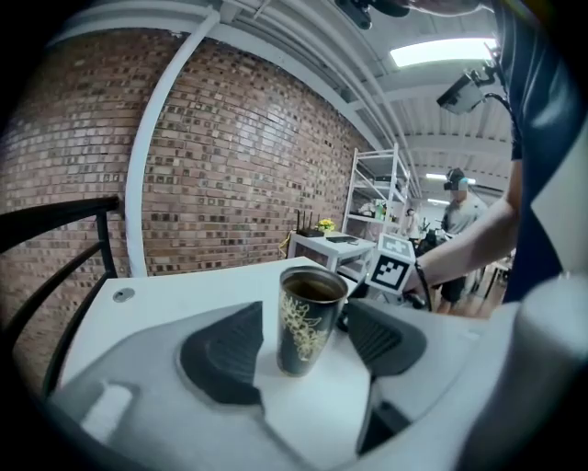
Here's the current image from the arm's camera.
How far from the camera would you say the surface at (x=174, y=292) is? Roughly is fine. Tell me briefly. I'd say 0.3 m.
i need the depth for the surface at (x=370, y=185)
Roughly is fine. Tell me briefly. Estimated at 1.6 m.
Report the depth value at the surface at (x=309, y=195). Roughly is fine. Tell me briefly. Roughly 1.4 m from the viewpoint.
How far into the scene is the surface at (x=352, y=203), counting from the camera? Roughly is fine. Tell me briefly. That's 2.0 m.
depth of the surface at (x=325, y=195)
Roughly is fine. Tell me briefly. About 1.6 m.
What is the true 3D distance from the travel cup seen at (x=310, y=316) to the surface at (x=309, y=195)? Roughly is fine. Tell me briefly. Around 1.4 m.
